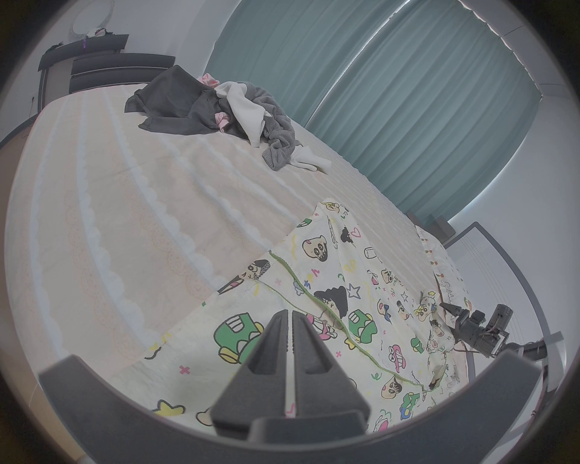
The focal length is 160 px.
### Please identify which of the spot at (395,260) and the spot at (181,243) is nearest the camera.
The spot at (181,243)

### How far away from the viewer does the spot at (310,184) sit (cm)?
39.4 cm

### The spot at (395,260) and the spot at (162,295): distance (cm)?
51.1 cm

### Checking: how far is the spot at (272,129) from my camera right now (cm)?
40.6 cm

### Which object has the greater depth, the spot at (305,171) or the spot at (162,295)?
The spot at (305,171)

### Find the depth of the spot at (168,180). Answer in cm.
17.5 cm

### The spot at (168,180) from the spot at (310,184), distance (cm)?
31.5 cm

### how far is the spot at (181,243) from the spot at (305,171) in real life
Answer in cm.
38.9 cm

